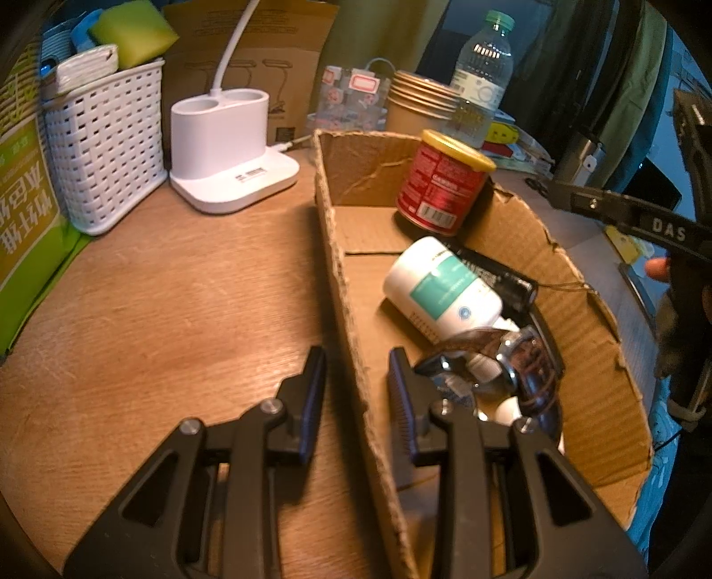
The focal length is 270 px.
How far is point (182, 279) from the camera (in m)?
0.140
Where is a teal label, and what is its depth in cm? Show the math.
Pixel: (436, 292)
Edges: (429, 273), (456, 299)
Span in the image = sqrt((456 - 429)^2 + (299 - 273)^2) = 37 px
Physical span: about 1.8 cm
Depth = focal length * physical span / span in the image = 270 * 1.8 / 37 = 13.1 cm
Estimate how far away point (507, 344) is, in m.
0.081
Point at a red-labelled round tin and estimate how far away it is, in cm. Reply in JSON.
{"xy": [443, 184], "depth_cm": 16.0}
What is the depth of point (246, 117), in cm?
18.2
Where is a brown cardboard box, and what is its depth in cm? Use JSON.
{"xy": [362, 169], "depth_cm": 19.1}
